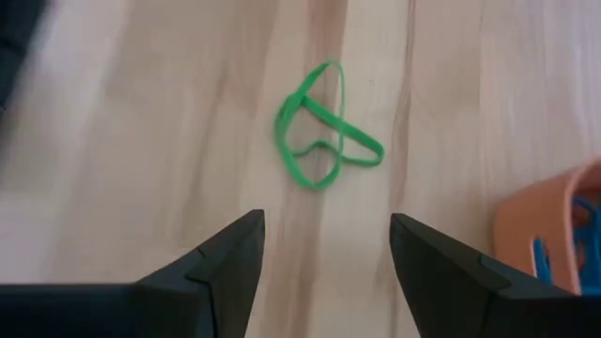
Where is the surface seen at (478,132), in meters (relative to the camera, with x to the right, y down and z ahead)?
(0.111, -0.024, 0.190)

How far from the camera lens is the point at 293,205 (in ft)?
0.562

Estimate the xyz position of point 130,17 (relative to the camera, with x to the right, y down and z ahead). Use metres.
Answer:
(-0.108, -0.096, 0.189)

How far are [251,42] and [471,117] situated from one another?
148mm

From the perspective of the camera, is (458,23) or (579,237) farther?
(458,23)

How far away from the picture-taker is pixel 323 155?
17.9 centimetres

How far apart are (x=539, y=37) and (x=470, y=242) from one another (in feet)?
0.507

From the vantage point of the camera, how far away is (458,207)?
17.9 cm

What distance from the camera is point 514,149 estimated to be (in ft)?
0.622

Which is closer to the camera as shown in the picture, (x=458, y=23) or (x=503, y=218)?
(x=503, y=218)

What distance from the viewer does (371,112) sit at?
187 mm

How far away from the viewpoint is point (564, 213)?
0.395 ft

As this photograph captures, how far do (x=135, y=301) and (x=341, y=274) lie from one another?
0.468ft

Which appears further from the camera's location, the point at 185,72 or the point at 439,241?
the point at 185,72

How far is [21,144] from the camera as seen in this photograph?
167 mm

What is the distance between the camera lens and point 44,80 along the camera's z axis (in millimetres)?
176

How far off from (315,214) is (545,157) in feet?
0.495

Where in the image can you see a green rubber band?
(319, 141)
